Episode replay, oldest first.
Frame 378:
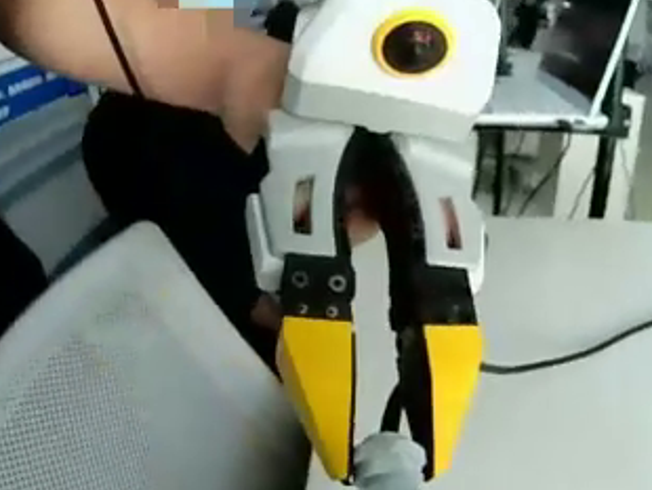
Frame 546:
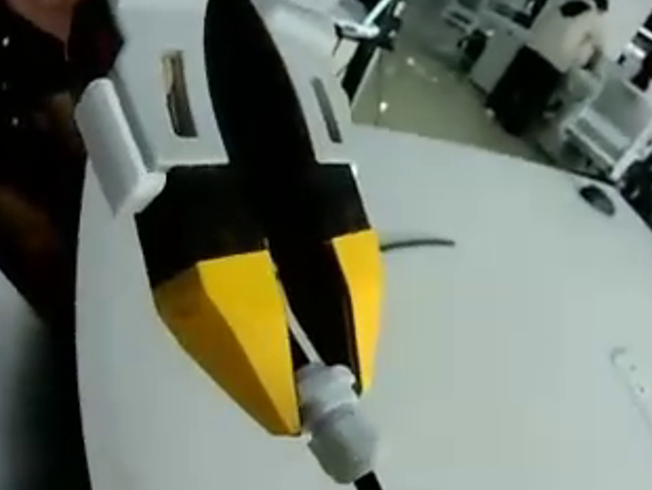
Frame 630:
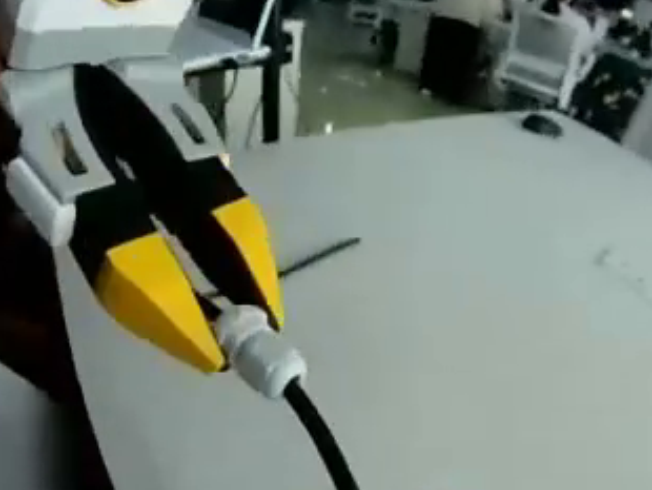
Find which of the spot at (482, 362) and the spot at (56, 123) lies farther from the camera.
spot at (482, 362)
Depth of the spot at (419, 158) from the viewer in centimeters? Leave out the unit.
68.9
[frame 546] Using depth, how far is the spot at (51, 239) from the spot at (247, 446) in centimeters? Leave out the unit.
47.4
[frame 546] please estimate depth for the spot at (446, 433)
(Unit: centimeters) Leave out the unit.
32.1
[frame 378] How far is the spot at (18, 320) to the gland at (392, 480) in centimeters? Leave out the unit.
23.8
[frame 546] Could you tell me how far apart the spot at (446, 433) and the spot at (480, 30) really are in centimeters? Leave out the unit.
447.4
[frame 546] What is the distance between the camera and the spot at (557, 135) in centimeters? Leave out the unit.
280.5
